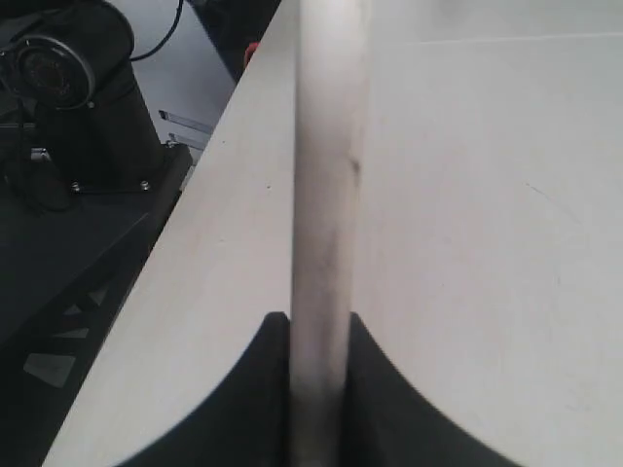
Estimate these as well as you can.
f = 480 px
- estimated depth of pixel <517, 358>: 12.7 inches
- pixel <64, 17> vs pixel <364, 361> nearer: pixel <364, 361>
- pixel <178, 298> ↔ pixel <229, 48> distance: 35.2 inches
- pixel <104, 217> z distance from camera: 17.5 inches
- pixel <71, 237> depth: 16.9 inches
